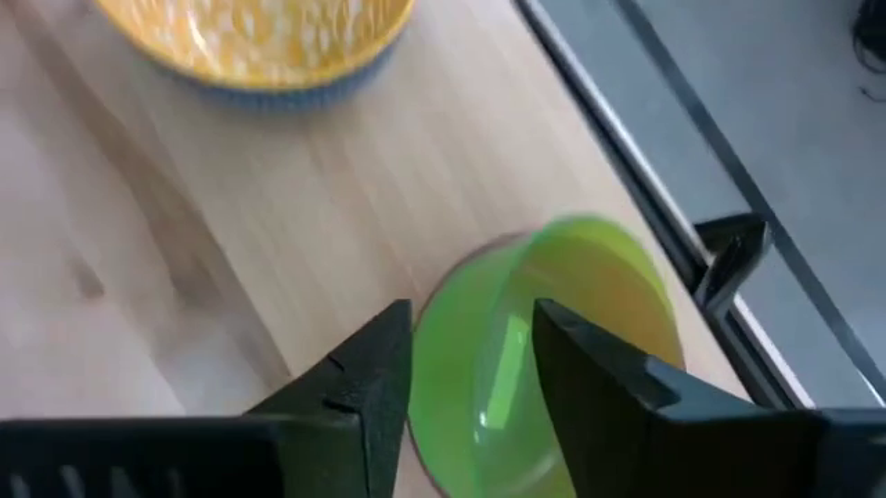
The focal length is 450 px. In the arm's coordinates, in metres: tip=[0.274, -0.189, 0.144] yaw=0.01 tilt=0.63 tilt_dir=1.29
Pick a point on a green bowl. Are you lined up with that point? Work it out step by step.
Green bowl: at (465, 356)
Spot straight below the gripper: (444, 337)
Gap right in the picture ≈ 0.007 m
Gap up in the picture ≈ -0.006 m
Picture right, in the arm's axes = (cos(yaw), sin(yaw)) = (cos(0.01), sin(0.01)) = (1.000, 0.010)
Picture up, in the arm's axes = (-sin(yaw), cos(yaw)) = (-0.010, 1.000)
Move = gap right × picture right + gap up × picture up = 0.007 × (1.000, 0.010) + (-0.006) × (-0.010, 1.000) = (0.007, -0.006) m
Goal = tip + move = (0.274, -0.189) + (0.007, -0.006) = (0.281, -0.195) m
Distance to move = √(0.007² + (-0.006)²) = 0.009 m
Lined up (within 0.02 m)? 0.009 < 0.02, so yes
